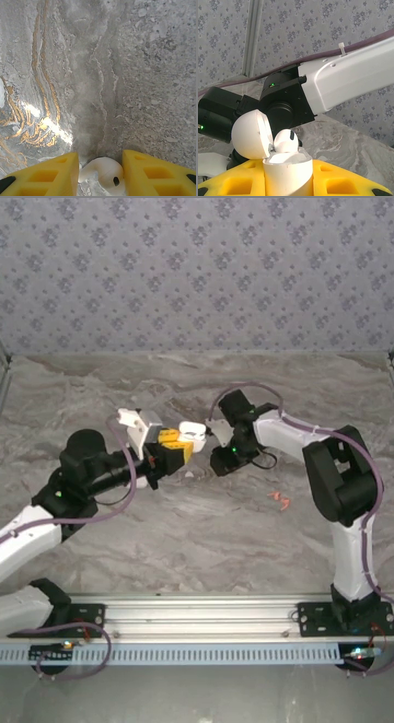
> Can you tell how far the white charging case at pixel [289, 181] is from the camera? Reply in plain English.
The camera is separated from the white charging case at pixel [289, 181] by 68mm.
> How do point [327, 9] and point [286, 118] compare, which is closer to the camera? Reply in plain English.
Out of point [327, 9] and point [286, 118], closest to the camera is point [286, 118].
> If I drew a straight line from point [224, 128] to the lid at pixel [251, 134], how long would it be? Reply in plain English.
A string stretched from point [224, 128] to the lid at pixel [251, 134] would measure 191mm.
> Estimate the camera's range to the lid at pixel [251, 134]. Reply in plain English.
The z-distance from the camera to the lid at pixel [251, 134] is 71mm.
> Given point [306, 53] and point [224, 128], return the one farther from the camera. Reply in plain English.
As for point [306, 53] and point [224, 128], the farther away is point [306, 53].
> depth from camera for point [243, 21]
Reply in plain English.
From where the picture was taken, point [243, 21] is about 759mm away.
